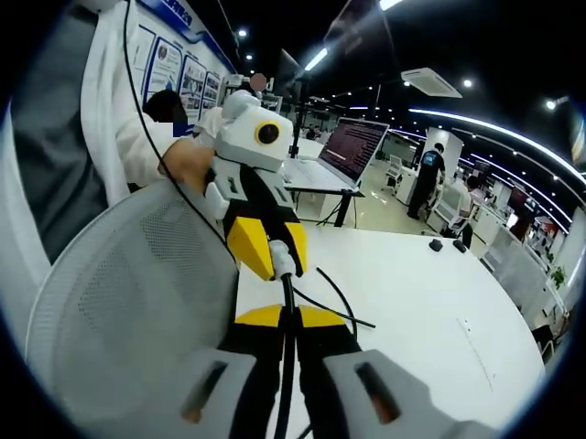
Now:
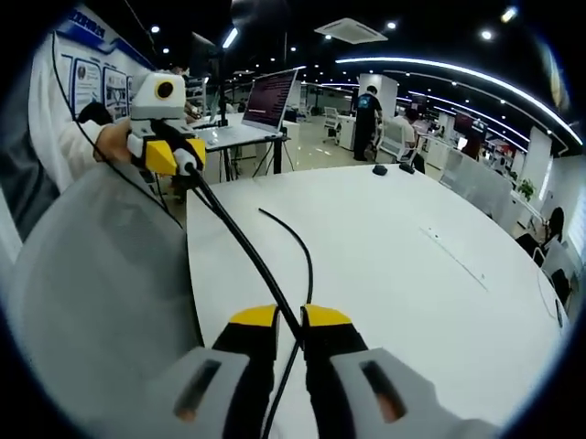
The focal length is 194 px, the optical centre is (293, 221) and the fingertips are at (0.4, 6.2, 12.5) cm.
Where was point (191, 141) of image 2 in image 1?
[291, 227]
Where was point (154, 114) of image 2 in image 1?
[246, 159]
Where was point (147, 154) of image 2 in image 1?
[232, 235]
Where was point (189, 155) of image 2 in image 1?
[289, 255]
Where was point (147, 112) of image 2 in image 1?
[240, 153]
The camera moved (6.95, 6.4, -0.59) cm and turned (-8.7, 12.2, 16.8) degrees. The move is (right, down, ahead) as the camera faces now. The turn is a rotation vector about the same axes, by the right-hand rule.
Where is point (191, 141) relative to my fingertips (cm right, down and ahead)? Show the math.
Same point in image 1: (291, 227)
Lens distortion: too large to triangulate
Depth by eye ≈ 17.4 cm
Right of the camera ≈ -10.8 cm
Down from the camera ≈ -8.6 cm
Offset = (right, down, depth) - fingertips = (-10.8, -8.6, 17.4) - (0.4, 6.2, 12.5) = (-11.2, -14.8, 4.9) cm
If I closed now, would that point be between the fingertips? no
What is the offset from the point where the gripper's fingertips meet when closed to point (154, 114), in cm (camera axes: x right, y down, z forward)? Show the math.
Same point in image 1: (246, 159)
Lens distortion: too large to triangulate
Depth by eye ≈ 16.6 cm
Right of the camera ≈ -17.2 cm
Down from the camera ≈ -13.2 cm
Offset = (right, down, depth) - fingertips = (-17.2, -13.2, 16.6) - (0.4, 6.2, 12.5) = (-17.6, -19.4, 4.1) cm
If I closed now, would that point be between the fingertips? no
